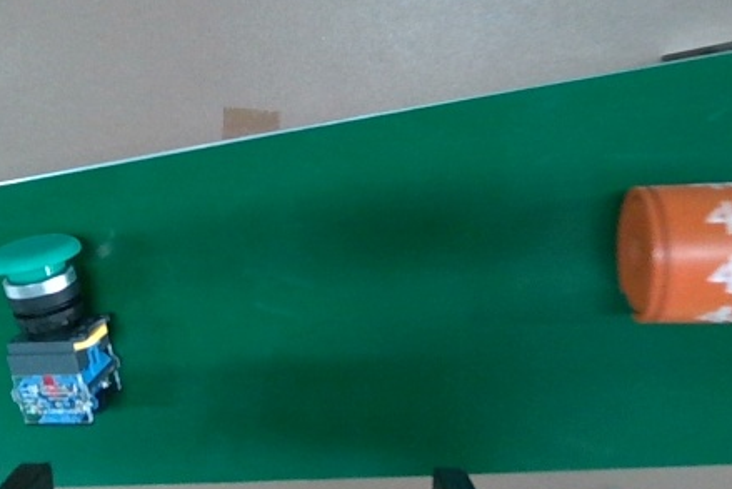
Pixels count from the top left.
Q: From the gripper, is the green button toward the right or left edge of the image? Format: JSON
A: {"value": "left"}
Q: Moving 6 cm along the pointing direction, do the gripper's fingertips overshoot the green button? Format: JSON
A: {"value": false}
